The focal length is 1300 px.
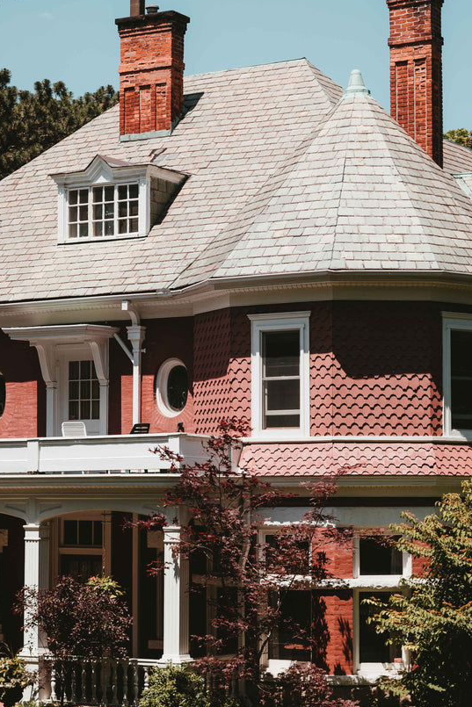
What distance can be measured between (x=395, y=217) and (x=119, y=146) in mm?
8704

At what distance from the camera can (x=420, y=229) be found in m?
21.3

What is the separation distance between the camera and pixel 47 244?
2635 centimetres

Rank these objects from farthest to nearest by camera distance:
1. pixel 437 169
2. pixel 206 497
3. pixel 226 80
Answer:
pixel 226 80 > pixel 437 169 > pixel 206 497

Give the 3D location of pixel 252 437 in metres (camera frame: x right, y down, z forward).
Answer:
(0.27, 1.38, 21.17)

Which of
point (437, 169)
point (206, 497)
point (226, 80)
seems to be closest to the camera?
point (206, 497)

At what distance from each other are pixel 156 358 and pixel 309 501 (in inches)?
197

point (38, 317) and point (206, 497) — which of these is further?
point (38, 317)

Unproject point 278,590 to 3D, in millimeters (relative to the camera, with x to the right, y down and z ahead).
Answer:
(631, 3551, 19344)

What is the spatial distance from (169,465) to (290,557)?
2.64m

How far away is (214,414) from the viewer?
22.2m

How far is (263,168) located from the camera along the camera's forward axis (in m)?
25.1

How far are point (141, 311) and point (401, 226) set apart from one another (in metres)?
5.30

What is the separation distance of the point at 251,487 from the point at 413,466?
275 centimetres

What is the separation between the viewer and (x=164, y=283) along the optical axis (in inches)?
929

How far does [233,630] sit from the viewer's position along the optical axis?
63.2 feet

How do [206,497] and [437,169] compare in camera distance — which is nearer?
[206,497]

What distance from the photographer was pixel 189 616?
871 inches

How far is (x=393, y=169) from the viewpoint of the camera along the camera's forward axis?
73.0 ft

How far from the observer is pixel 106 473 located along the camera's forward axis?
20.6 meters

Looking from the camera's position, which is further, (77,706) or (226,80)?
(226,80)

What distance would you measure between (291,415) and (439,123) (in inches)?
305

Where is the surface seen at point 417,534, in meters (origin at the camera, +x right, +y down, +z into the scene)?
(2.64, 2.63, 18.79)
